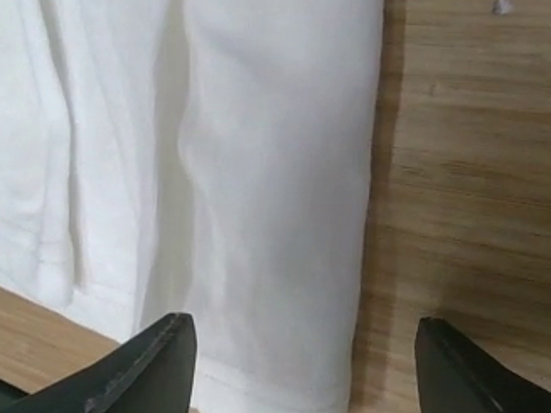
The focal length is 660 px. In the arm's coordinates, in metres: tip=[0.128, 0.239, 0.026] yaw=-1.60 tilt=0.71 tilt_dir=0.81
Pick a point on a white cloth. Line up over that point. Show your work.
White cloth: pixel (85, 73)
Where the gripper would land: (313, 327)
Error right in the image ≈ -0.079 m
Error up in the image ≈ 0.050 m
Image right, in the arm's axes = (cos(yaw), sin(yaw)) = (cos(-1.60), sin(-1.60)) = (-0.029, -1.000)
Image up, in the arm's axes = (-sin(yaw), cos(yaw)) = (1.000, -0.029)
Move = error right × image right + error up × image up = -0.079 × (-0.029, -1.000) + 0.050 × (1.000, -0.029) = (0.052, 0.078) m
Goal = tip + move = (0.128, 0.239) + (0.052, 0.078) = (0.180, 0.317) m
Length of the move = √(0.052² + 0.078²) = 0.094 m
Lined up to begin with (within 0.02 m)? 0.094 ≥ 0.02, so no
